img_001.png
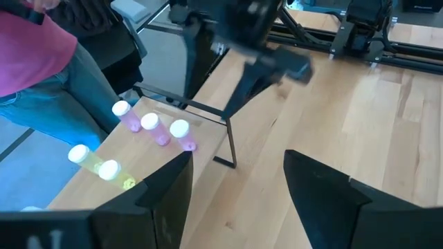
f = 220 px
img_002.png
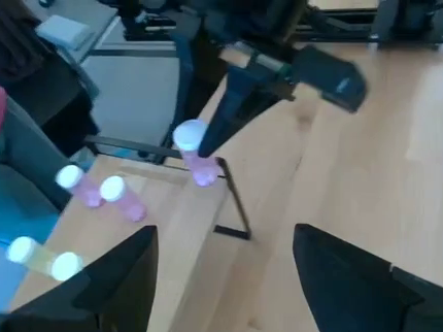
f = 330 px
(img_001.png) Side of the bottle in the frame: left.
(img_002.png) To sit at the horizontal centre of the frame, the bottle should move right.
